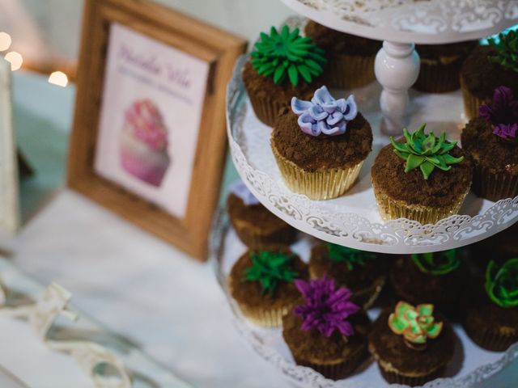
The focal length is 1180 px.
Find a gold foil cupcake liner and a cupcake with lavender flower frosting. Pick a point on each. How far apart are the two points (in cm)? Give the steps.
Gold foil cupcake liner: pixel (414, 209), depth ≈ 80.2 cm
Cupcake with lavender flower frosting: pixel (321, 145), depth ≈ 81.7 cm
Difference across the image ≈ 7.7 cm
Depth difference = 81.7 − 80.2 = 1.5 cm
Total distance = √(difference across the image² + depth difference²) = √(7.7² + 1.5²) = 7.8 cm
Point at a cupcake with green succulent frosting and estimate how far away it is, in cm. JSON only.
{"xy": [281, 71], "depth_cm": 86.0}
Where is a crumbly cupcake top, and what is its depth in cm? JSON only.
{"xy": [414, 175], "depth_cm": 79.4}
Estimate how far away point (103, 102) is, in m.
1.084
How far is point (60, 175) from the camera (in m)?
1.148
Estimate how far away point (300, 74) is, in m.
0.868
